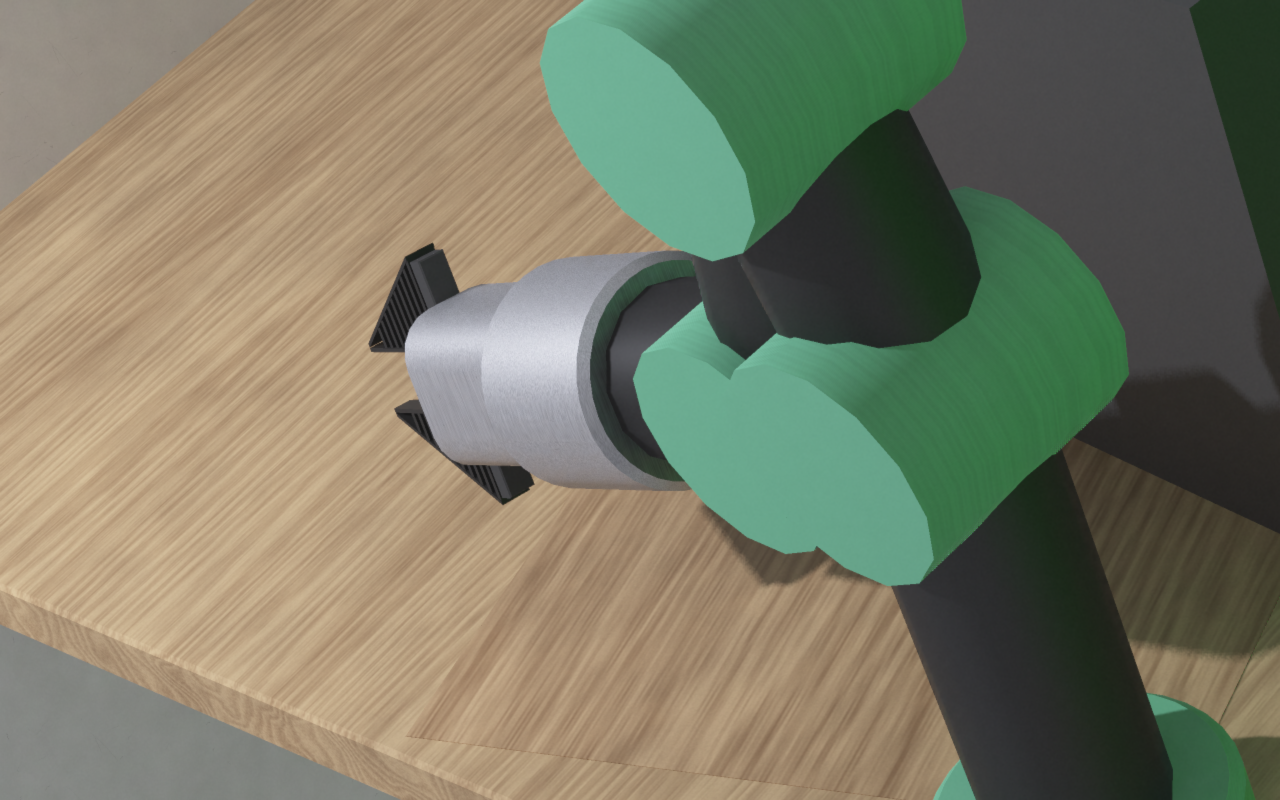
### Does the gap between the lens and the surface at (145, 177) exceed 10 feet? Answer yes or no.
No.

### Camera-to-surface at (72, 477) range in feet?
4.7 feet.

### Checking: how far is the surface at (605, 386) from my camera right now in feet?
3.5 feet.

